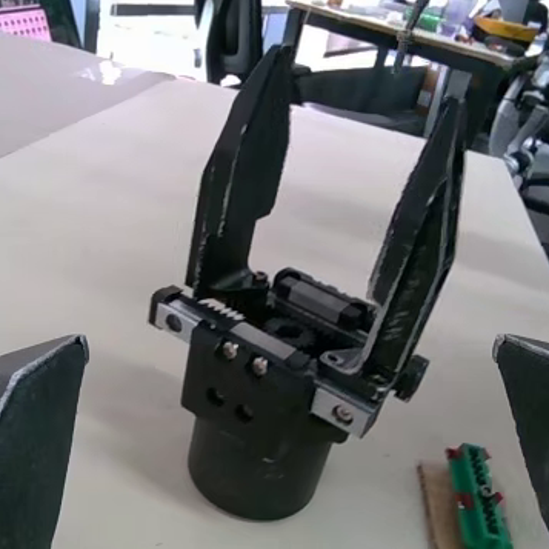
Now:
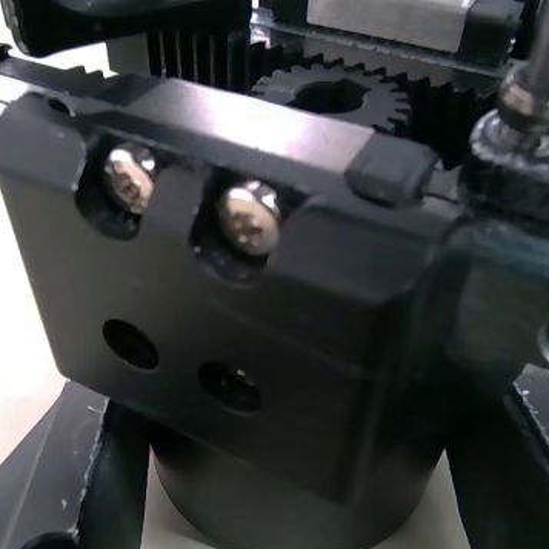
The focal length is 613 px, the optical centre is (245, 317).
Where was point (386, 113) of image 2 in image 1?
[307, 341]
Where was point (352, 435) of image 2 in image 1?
[278, 433]
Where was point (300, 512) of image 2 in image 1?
[256, 478]
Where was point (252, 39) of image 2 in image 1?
[267, 303]
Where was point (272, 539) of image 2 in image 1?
[243, 494]
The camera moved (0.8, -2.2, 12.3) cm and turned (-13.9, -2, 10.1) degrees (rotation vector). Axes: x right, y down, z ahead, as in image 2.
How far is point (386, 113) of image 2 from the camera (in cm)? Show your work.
Same point in image 1: (307, 341)
Lens distortion: small
Corrected for the turn = (307, 341) rotated by (13.9, 2, -10.1) degrees = (320, 177)
Disparity in x = 320 − 386 = -66 px
Pixels from centre = 320 − 245 = 75 px
Depth = (focal length × move right − pixels from centre × move ahead) / disparity = (613 × 0.8 − 75 × 12.3) / (-66) = (490.4 − 922.5) / (-66) = -432.1 / (-66) = 6.5 cm
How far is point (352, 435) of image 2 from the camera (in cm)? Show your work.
Same point in image 1: (278, 433)
Lens distortion: small
Corrected for the turn = (278, 433) rotated by (13.9, 2, -10.1) degrees = (305, 274)
Disparity in y = 274 − 435 = -161 px
Pixels from centre = 274 − 317 = -43 px
Depth = (focal length × move down − pixels from centre × move ahead) / disparity = (613 × (-2.2) − (-43) × 12.3) / (-161) = (-1348.6 − (-528.9)) / (-161) = -819.7 / (-161) = 5.1 cm
